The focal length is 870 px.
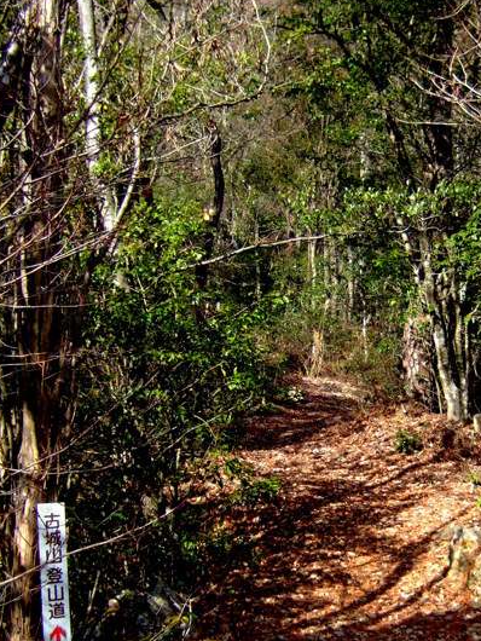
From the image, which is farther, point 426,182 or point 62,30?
point 426,182

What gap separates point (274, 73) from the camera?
1095cm

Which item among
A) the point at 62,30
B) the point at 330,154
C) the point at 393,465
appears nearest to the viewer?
the point at 62,30

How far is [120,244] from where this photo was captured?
6.20 metres

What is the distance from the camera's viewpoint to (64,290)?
4.61 metres

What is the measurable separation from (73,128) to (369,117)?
8544mm

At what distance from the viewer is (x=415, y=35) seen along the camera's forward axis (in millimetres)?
11148

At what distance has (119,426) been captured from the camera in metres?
5.67

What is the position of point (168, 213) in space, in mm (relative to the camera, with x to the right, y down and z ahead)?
(-549, -823, 6860)

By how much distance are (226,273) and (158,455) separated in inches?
446

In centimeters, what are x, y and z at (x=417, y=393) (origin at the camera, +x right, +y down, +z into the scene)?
(279, 115, 1343)

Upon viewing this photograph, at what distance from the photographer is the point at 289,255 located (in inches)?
800

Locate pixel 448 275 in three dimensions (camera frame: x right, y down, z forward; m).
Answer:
(2.83, -0.61, 11.61)

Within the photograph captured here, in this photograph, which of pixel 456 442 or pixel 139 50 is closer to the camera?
pixel 139 50

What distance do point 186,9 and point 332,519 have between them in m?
5.21

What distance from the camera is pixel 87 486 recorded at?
541 cm

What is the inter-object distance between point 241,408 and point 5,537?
234 centimetres

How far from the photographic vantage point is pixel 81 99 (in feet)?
14.4

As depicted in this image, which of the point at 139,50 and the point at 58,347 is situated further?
the point at 139,50

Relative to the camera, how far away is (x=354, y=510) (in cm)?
937

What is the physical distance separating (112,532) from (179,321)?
1.58 meters

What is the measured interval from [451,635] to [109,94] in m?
4.67

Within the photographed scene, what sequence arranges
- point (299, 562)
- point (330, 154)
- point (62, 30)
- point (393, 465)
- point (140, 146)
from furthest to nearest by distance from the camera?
1. point (330, 154)
2. point (393, 465)
3. point (299, 562)
4. point (140, 146)
5. point (62, 30)
